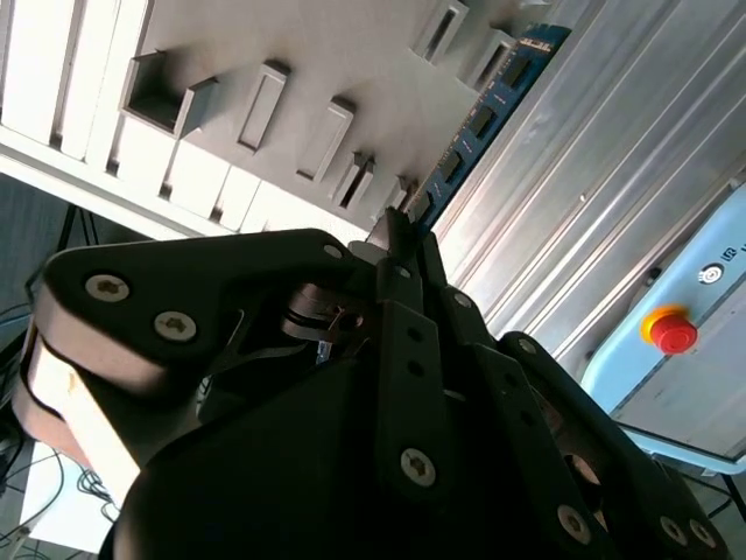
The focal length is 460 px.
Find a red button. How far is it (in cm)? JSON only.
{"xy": [671, 333], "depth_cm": 33.6}
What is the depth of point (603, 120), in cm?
31.5
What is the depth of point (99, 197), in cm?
34.5
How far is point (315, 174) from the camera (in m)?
0.320
